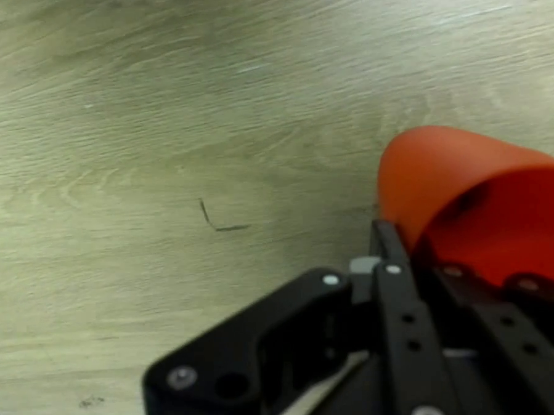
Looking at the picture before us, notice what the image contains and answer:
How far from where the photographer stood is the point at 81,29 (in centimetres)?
30.2

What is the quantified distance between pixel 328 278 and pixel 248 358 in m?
0.036

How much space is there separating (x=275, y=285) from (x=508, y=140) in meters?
0.191

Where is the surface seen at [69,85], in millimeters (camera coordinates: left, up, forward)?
(140, 83, 319)

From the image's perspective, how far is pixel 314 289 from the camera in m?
0.115

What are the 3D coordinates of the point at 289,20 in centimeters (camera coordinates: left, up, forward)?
(-0.8, 11.3, 27.3)

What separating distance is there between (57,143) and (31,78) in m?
0.046

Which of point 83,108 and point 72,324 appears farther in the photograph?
point 72,324

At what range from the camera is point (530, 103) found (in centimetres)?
26.1

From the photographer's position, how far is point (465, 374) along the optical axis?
0.289ft

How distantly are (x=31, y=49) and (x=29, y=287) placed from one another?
198 mm

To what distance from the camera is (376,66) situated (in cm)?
27.2

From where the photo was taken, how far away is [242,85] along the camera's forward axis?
294 mm

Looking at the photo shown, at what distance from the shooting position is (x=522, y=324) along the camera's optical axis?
0.304ft

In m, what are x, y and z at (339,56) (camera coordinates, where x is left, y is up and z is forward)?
(-0.038, 0.092, 0.275)

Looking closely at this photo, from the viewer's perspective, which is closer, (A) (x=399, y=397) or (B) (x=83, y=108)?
(A) (x=399, y=397)

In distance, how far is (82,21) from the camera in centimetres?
30.0

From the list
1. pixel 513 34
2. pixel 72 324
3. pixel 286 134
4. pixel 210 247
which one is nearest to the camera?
pixel 513 34

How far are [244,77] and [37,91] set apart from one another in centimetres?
14.9

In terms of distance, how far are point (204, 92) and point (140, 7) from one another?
0.207ft

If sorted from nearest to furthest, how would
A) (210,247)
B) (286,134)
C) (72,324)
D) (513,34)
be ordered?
(513,34) < (286,134) < (210,247) < (72,324)

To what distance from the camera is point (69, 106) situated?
325mm

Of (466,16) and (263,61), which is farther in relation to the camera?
(263,61)
